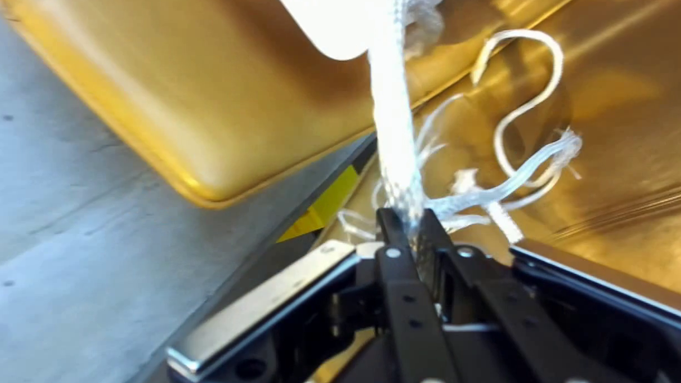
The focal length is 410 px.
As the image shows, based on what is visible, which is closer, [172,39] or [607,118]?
[172,39]

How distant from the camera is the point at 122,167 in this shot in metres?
0.44

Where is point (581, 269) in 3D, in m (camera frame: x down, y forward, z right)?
(0.022, 0.115, 0.067)

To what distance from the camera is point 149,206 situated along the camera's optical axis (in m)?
0.45

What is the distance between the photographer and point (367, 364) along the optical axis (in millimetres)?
84

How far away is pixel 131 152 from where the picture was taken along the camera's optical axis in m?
0.45

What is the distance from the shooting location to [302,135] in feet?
1.03

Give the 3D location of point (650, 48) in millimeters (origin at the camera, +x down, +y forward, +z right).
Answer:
(-119, 343, 256)

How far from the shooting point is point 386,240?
145 mm

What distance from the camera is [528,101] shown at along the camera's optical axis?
0.40 meters

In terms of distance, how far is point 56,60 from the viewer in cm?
24.7

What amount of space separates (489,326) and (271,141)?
227 millimetres

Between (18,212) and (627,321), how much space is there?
1.419 feet

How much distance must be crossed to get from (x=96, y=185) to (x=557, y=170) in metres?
0.46

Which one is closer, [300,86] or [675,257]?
[300,86]

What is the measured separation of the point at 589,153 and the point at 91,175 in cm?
49.1

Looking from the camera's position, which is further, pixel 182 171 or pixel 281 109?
pixel 281 109
